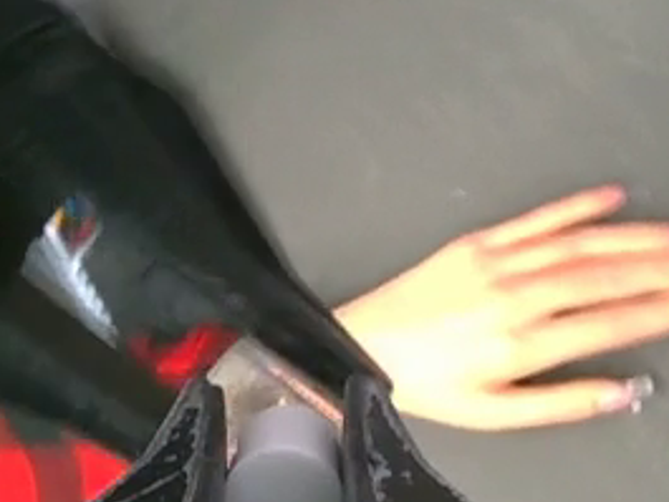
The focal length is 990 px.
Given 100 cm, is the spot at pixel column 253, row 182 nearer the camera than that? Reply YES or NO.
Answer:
YES
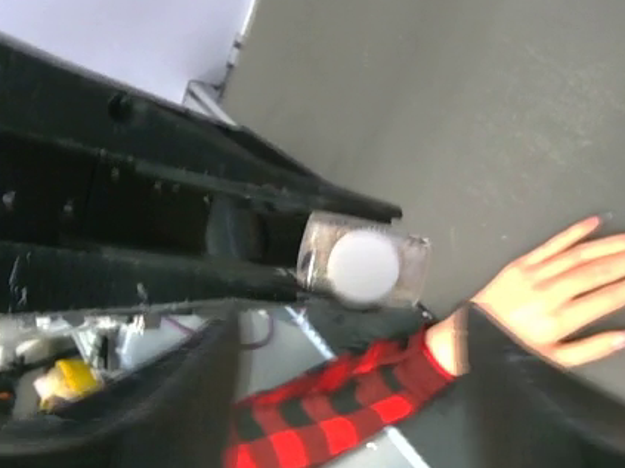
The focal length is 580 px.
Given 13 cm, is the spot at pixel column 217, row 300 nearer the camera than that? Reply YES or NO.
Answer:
NO
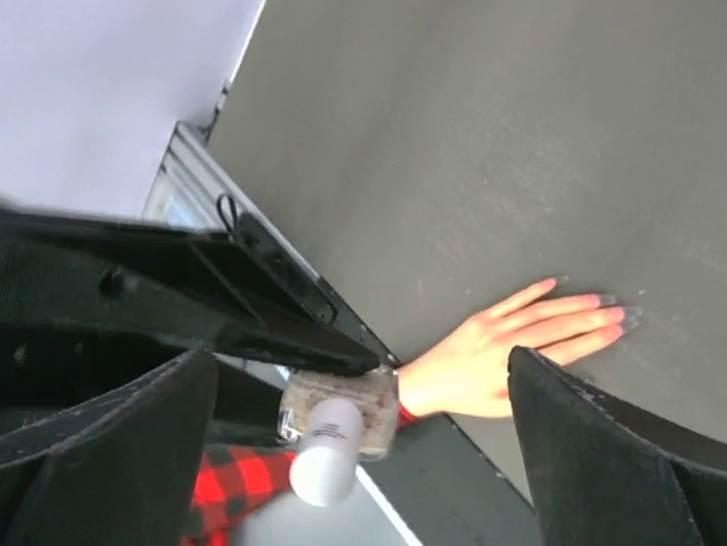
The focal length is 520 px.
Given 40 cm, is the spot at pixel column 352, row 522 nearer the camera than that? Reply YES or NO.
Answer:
NO
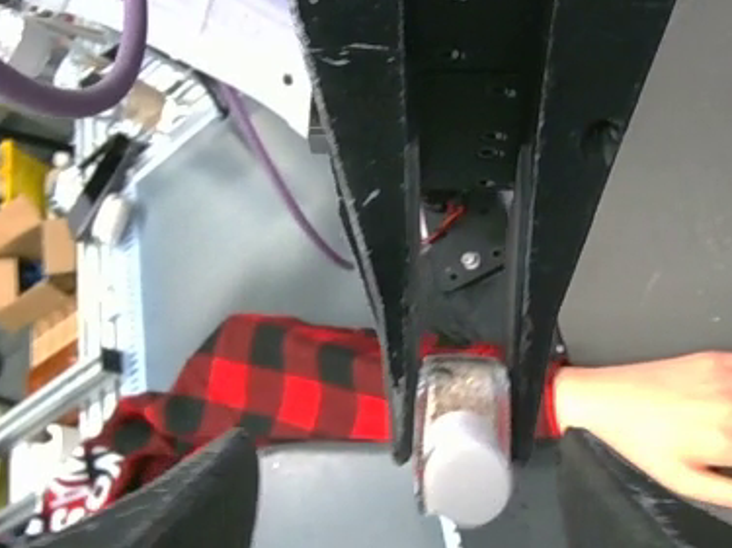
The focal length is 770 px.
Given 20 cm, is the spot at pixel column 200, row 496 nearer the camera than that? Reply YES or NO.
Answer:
YES
